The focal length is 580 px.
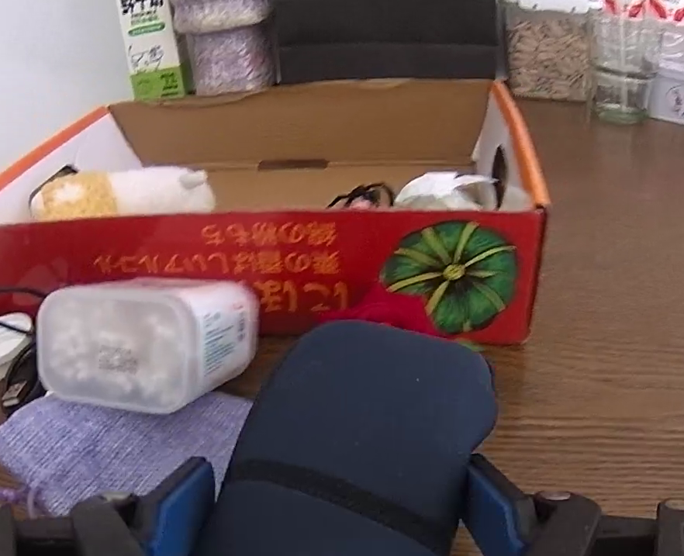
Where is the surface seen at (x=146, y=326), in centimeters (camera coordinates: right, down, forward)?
(-6.7, 1.6, 19.0)

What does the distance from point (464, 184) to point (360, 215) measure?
5.60 inches

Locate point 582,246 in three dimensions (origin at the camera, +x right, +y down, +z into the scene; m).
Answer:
(0.153, -0.022, 0.346)

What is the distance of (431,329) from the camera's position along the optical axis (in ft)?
0.879

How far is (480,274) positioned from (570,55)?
1.571ft

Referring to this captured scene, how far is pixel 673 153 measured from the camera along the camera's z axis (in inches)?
19.27

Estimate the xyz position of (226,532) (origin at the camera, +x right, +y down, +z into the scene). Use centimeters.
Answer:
(-2.5, 5.4, 11.4)

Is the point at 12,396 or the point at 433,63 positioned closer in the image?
the point at 12,396

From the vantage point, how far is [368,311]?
26.7 centimetres

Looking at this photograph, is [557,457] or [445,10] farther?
[445,10]

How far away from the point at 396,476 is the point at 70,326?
13.5cm

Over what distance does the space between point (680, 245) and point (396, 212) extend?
0.230 metres

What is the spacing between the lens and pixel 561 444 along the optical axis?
21.6cm

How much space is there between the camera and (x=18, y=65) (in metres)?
0.873

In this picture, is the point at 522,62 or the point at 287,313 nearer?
the point at 287,313

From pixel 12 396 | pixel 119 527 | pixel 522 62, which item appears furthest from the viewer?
pixel 522 62

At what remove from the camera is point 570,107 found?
615mm

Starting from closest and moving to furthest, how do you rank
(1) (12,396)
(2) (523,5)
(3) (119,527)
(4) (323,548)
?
1. (3) (119,527)
2. (4) (323,548)
3. (1) (12,396)
4. (2) (523,5)

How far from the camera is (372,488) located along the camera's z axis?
119 mm

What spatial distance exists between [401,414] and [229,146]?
1.297 ft

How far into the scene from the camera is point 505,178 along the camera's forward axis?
332 millimetres

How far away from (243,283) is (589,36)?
52.9 cm

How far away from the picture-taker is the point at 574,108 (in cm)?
60.7
